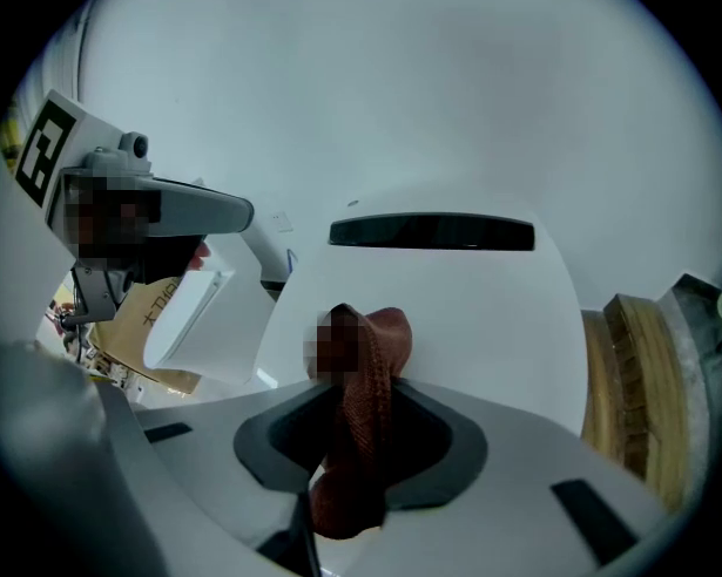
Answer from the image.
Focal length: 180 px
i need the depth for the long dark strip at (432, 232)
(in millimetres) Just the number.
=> 213
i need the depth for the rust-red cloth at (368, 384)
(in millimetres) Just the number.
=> 85
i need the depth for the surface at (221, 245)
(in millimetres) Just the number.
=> 526
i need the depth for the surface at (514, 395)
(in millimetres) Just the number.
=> 113
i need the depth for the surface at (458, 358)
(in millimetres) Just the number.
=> 147
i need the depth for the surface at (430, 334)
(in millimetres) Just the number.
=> 166
